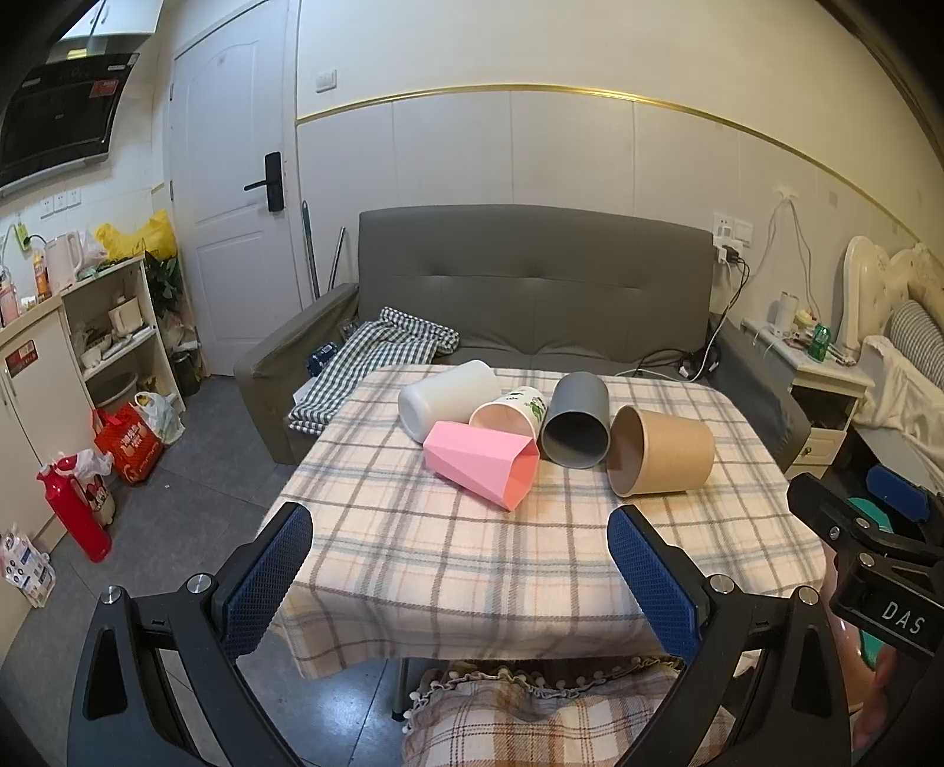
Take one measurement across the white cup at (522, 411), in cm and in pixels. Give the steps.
Actual size ≈ 6.0 cm
Edges: (487, 403), (544, 416)
Size in pixels = √((544 − 487)² + (416 − 403)²) = 58 px
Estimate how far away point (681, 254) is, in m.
0.875
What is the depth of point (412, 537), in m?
0.292
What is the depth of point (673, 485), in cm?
29.1
